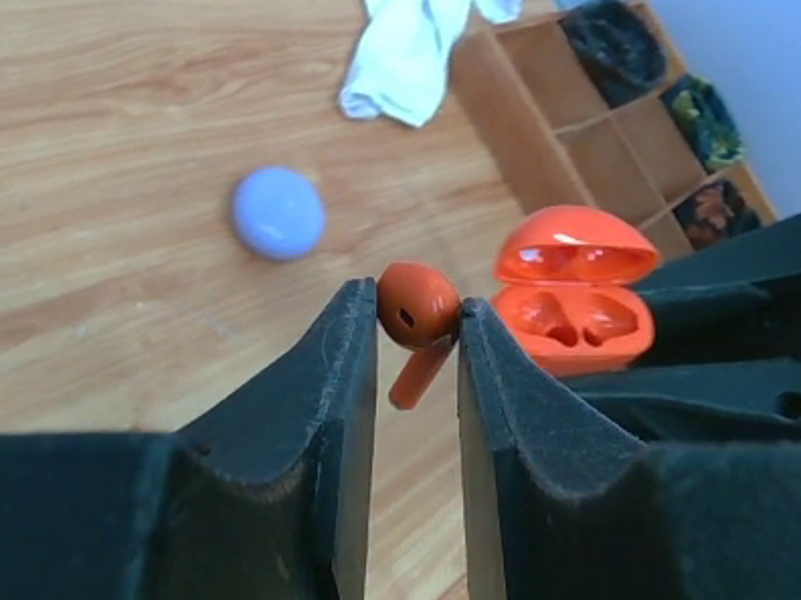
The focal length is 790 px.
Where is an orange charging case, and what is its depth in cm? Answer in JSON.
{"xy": [567, 261], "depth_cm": 21.0}
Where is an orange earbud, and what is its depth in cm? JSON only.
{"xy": [419, 306], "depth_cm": 13.7}
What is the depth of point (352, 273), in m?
0.439
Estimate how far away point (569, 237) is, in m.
0.205
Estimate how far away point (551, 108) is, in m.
0.607
